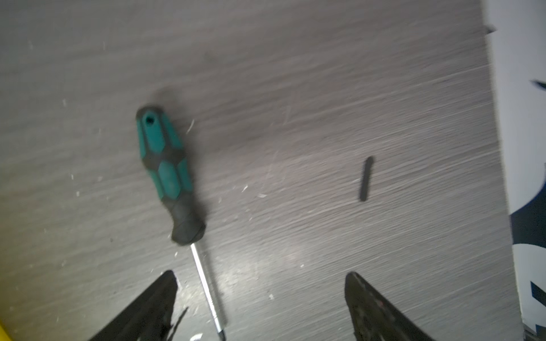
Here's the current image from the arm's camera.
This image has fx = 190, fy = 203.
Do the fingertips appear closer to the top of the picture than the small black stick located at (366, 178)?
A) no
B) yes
A
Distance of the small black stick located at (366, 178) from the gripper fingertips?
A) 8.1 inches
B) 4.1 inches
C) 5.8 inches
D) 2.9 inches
C
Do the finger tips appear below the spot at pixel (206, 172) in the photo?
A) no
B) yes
B
